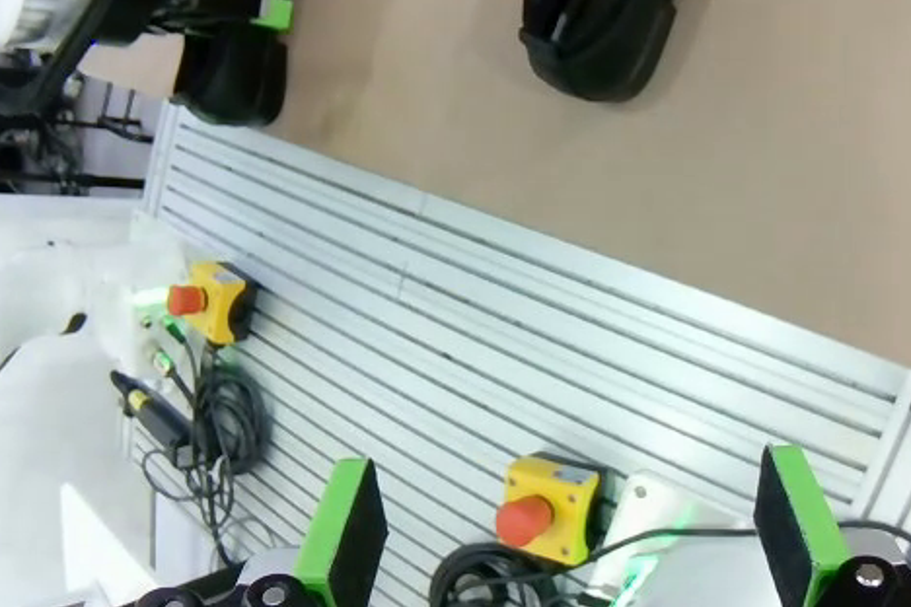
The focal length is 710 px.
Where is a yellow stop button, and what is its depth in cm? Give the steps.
Position in the image: (536, 508)
Edge pixels: (505, 499), (588, 517)
Size in the image = √((588 − 505)² + (517 − 499)²) = 85 px
Real size ≈ 7.1 cm
Depth = focal length × real size ÷ size in the image = 710 × 7.1 ÷ 85 = 59.3 cm
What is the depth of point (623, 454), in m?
0.607
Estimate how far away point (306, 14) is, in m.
0.586
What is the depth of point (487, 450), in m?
0.674
